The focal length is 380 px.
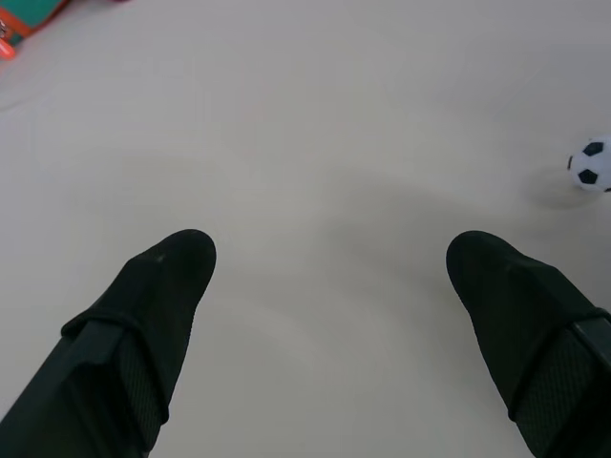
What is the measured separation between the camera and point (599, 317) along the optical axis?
63 millimetres

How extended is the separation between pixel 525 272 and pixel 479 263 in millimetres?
15

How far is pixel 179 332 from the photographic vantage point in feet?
0.261

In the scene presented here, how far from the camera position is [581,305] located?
0.211 feet

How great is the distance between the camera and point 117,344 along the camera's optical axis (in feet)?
0.194

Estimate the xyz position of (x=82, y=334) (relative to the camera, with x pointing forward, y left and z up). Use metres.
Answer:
(0.061, 0.037, -0.017)

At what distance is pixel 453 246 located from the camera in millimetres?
103

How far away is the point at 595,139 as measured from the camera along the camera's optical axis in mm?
155

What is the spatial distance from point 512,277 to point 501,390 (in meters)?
0.024

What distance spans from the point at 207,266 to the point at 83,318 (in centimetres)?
4.0

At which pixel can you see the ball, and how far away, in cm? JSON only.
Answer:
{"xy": [592, 165], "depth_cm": 15.4}

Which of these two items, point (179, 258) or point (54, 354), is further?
point (179, 258)

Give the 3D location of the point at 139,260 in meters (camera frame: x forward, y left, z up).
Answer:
(0.077, 0.034, -0.006)

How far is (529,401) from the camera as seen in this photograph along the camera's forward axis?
0.068 m

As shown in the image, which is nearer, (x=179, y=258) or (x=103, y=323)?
(x=103, y=323)

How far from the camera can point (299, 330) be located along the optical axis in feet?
0.458

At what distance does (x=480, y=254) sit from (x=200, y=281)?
69 millimetres
